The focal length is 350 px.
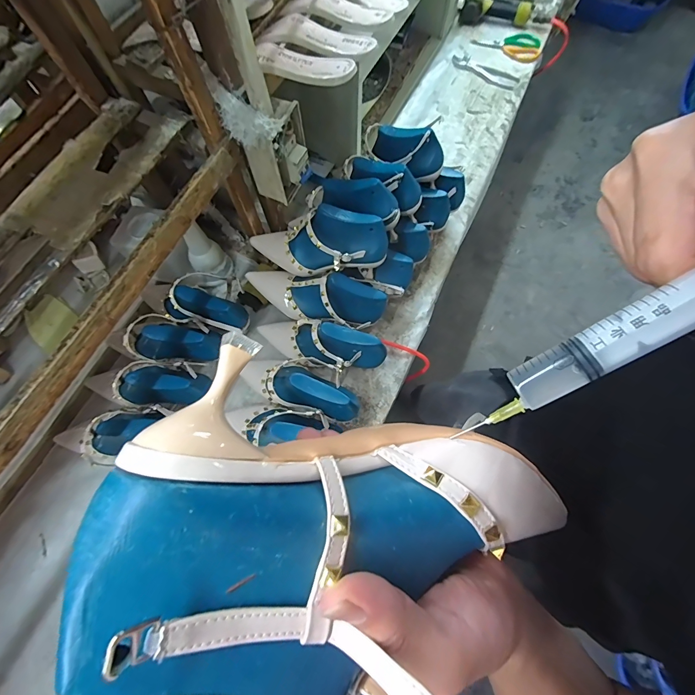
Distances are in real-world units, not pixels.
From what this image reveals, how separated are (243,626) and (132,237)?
2.367 feet

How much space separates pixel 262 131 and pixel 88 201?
0.247 meters

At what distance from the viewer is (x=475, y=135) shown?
2.909 feet

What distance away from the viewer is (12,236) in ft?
1.433

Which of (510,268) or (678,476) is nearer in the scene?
(678,476)

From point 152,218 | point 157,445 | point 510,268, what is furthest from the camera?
point 510,268

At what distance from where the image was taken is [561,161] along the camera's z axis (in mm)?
1649

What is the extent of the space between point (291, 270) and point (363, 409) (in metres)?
0.297

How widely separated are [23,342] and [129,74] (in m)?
0.547

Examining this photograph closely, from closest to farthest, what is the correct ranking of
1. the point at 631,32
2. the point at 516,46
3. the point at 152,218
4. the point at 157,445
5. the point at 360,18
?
the point at 157,445
the point at 360,18
the point at 152,218
the point at 516,46
the point at 631,32

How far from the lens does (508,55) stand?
37.93 inches

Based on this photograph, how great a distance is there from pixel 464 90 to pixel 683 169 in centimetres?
101.3

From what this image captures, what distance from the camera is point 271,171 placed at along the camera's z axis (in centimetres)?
55.0

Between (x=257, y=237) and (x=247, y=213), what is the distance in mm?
53

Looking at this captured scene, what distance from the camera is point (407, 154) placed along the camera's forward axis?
0.643m

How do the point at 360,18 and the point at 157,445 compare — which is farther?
the point at 360,18

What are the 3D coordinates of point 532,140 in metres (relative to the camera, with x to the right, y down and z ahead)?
(0.864, -0.967, 1.650)

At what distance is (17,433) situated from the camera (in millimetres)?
368

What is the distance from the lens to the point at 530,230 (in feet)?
5.032

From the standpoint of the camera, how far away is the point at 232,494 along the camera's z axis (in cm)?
13.0

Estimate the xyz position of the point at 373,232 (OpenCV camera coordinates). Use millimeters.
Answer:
(42, -188, 576)

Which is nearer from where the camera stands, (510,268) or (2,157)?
(2,157)

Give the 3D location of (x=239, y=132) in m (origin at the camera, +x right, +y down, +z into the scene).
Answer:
(-0.149, -0.298, 0.489)
